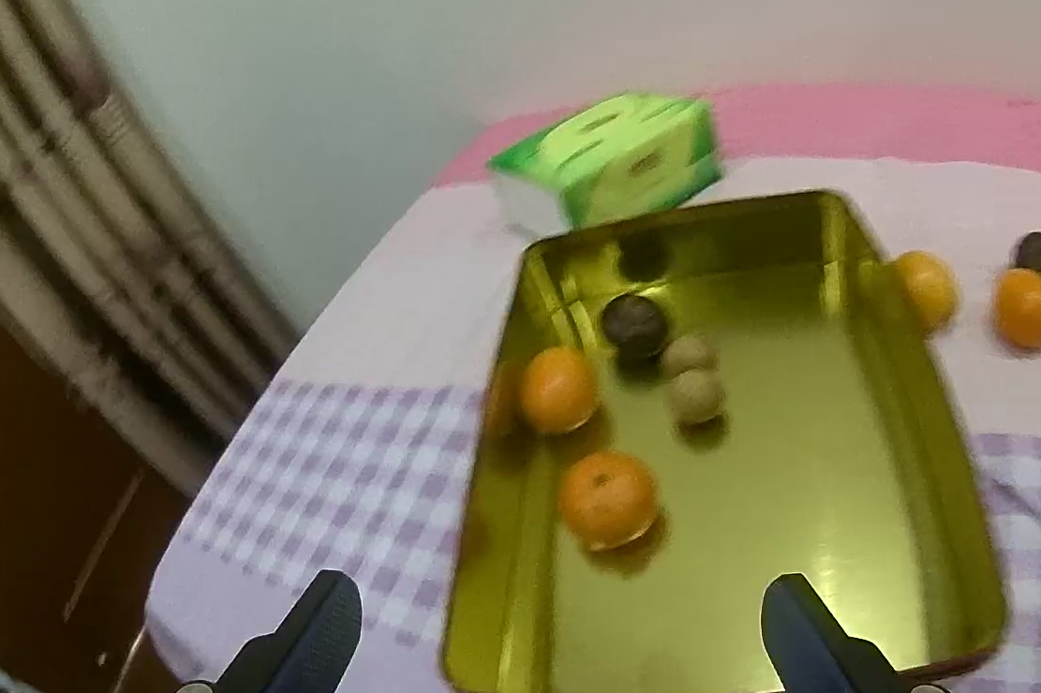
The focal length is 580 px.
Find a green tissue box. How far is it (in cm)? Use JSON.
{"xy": [623, 161], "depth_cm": 33.0}
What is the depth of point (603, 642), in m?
0.207
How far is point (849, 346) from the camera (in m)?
0.253
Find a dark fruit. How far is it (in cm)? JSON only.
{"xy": [634, 325], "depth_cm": 27.8}
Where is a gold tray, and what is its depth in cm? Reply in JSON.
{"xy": [951, 442], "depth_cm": 16.5}
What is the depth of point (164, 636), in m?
0.303
